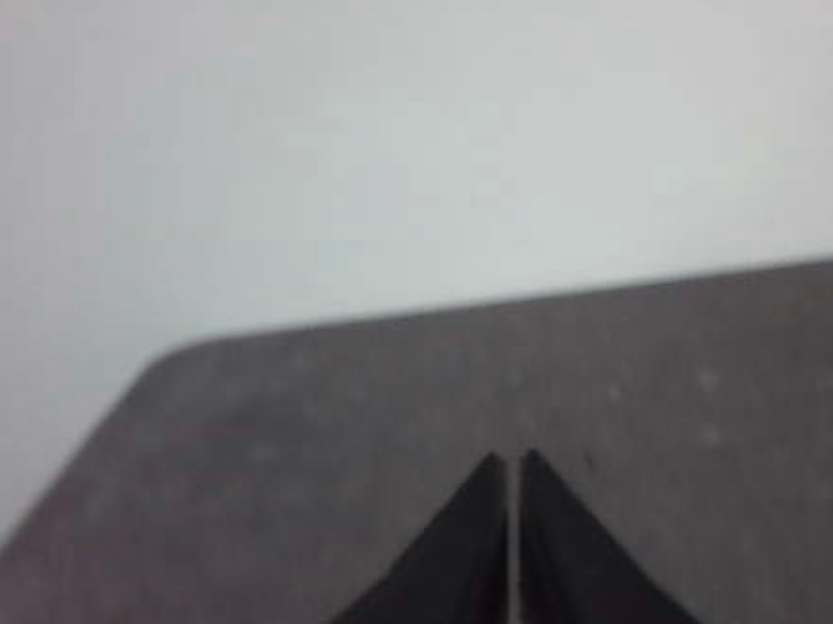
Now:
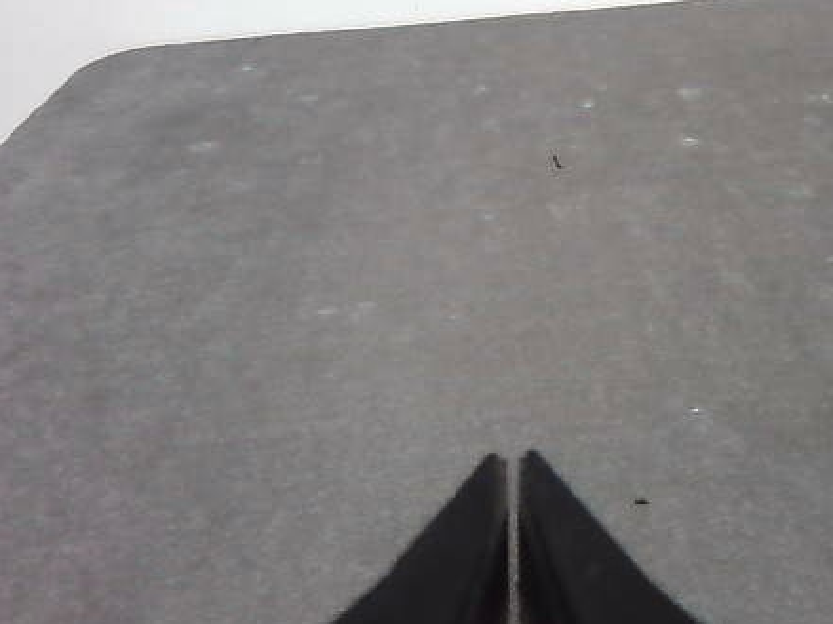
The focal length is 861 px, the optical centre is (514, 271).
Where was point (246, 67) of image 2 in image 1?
[299, 360]
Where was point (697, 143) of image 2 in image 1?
[718, 439]
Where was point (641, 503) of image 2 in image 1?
out of view
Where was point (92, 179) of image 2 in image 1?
[158, 491]
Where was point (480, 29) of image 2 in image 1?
[511, 312]
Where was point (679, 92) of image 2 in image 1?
[698, 380]
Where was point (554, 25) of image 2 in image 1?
[579, 306]
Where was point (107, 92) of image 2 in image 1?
[172, 390]
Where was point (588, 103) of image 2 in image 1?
[614, 394]
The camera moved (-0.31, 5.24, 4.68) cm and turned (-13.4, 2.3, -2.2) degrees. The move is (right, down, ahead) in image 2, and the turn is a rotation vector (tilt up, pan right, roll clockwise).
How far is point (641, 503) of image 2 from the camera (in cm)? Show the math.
Same point in image 1: out of view, so can't triangulate
Estimated depth ≈ 26.9 cm
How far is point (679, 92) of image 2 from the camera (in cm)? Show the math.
Same point in image 1: (698, 380)
Lens distortion: small
Without the rotation = (698, 380) rotated by (13.4, -2.3, 2.2) degrees = (661, 184)
Shift in y = 184 - 92 = 92 px
Pixels from centre = 184 - 271 = -87 px
Depth = (focal length · move down - pixels from centre · move ahead) / shift = (861 · 5.24 - (-87) · 4.68) / 92 = (4511.64 - (-407.16)) / 92 = 4918.8 / 92 = 53.5 cm
